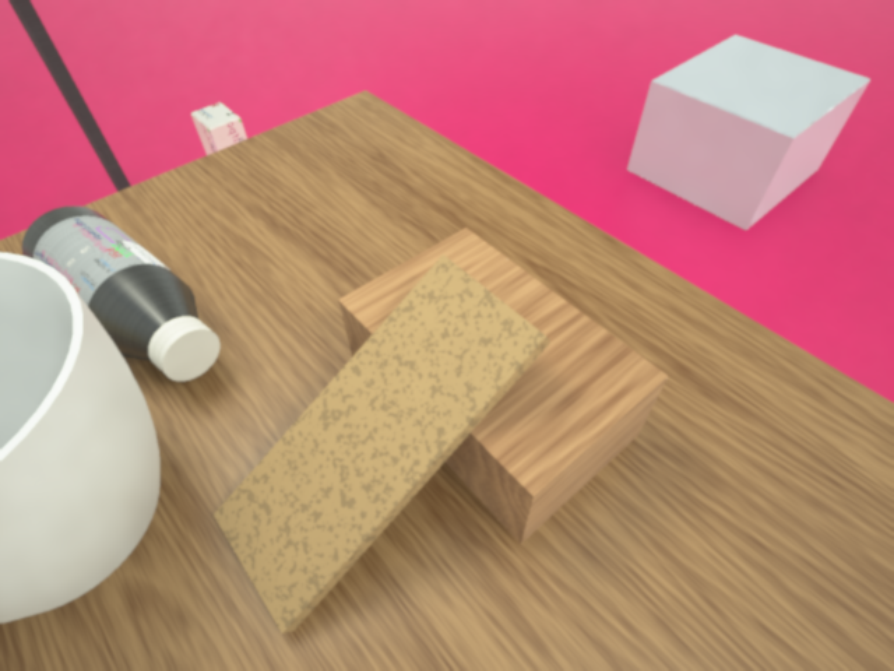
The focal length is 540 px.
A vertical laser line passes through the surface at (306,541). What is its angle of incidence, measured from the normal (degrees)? 29
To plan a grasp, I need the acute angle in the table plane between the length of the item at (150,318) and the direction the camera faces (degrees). 48
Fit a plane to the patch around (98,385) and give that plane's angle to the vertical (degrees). 1
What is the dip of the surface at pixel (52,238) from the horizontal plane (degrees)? 20
